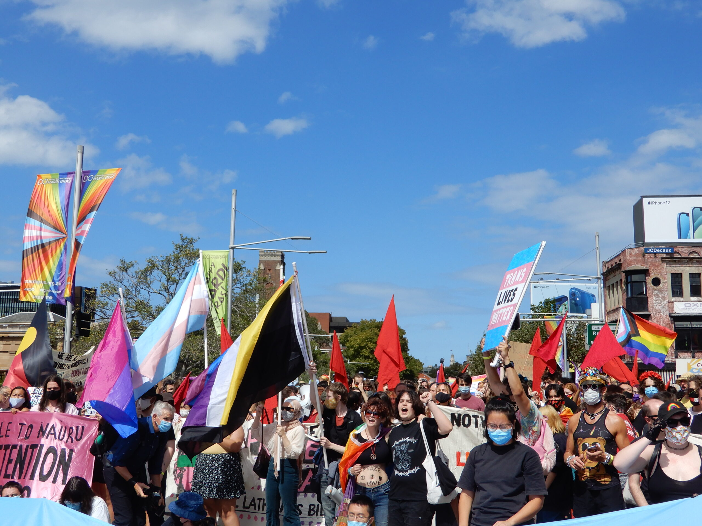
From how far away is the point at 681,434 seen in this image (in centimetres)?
523

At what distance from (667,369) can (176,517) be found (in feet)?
177

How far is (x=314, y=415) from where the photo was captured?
34.5 ft

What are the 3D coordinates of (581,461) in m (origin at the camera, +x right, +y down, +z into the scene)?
(2.04, 1.76, 6.45)

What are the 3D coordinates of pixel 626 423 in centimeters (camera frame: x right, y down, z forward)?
(248, 145, 656)

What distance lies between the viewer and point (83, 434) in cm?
866

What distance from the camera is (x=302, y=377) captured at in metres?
45.8

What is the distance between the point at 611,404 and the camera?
26.1 feet

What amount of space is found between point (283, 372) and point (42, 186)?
36.9 feet

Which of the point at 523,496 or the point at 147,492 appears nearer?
the point at 523,496

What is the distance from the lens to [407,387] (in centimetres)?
1016

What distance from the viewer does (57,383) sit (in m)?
9.39

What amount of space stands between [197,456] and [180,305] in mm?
3851

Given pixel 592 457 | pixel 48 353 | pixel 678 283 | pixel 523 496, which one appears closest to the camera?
pixel 523 496

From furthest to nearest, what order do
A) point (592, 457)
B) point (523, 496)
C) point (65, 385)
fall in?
point (65, 385), point (592, 457), point (523, 496)

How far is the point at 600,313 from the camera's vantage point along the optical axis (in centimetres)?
4762

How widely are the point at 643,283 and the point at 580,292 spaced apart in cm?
1400

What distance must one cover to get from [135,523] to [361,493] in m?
2.60

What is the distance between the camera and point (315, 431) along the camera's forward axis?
912cm

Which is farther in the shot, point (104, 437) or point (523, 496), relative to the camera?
point (104, 437)

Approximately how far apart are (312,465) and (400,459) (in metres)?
2.71

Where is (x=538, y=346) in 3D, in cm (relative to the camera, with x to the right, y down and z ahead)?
(480, 214, 1866)

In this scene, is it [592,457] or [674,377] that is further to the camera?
[674,377]
